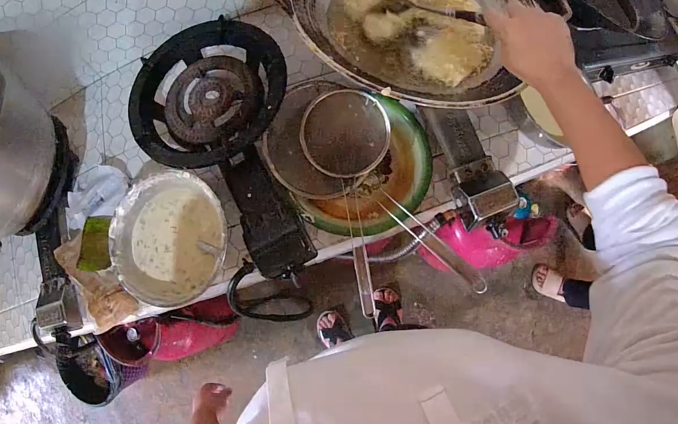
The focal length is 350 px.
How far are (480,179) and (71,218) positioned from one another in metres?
0.880

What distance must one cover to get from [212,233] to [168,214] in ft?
0.317

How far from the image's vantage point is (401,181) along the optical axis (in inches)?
26.14

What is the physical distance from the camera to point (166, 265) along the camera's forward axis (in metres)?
0.588

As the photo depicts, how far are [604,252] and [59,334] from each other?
923mm

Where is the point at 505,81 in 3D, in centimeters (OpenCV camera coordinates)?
(29.4, -22.9, 54.0)

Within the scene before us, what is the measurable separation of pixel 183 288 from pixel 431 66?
1.943 ft

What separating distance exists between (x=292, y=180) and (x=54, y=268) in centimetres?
56.2

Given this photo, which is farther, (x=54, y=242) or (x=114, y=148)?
(x=114, y=148)

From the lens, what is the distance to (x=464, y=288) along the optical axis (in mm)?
1333

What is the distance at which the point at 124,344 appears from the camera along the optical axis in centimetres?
82.8

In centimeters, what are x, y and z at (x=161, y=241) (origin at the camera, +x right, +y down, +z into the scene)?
(-32.9, 5.5, 59.3)

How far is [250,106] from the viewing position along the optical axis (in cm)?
63.7

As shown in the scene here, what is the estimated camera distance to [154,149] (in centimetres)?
58.1

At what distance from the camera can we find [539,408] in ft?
0.572

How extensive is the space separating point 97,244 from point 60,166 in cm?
19.4

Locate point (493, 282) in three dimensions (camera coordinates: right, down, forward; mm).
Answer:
(622, 286, 1306)

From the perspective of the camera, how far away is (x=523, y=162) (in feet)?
2.237

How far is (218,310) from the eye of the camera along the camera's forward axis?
943 millimetres
